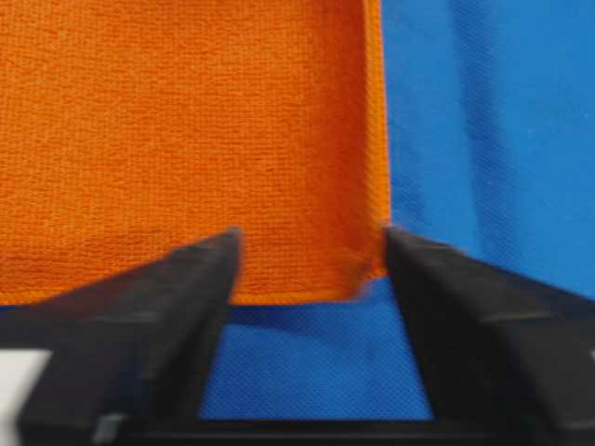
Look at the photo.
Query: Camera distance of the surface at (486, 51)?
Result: Approx. 21.7 cm.
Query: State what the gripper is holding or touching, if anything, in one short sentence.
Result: Nothing is clearly held between the gripper's fingers, though their tips are close to the edge of the orange cloth.
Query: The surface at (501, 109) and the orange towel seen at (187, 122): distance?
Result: Approx. 11.2 cm.
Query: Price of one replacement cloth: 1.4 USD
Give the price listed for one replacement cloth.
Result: 1.4 USD
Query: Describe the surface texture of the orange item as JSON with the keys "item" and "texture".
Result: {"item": "orange cloth", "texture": "fine woven or ribbed fabric"}
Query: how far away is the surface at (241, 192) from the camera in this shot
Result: Approx. 19.8 cm.
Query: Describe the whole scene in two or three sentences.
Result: An orange cloth lies flat on a blue fabric surface, filling much of the upper left of the view. Two dark, blurry gripper fingers reach in from the bottom, with their tips near the cloth's lower right corner.
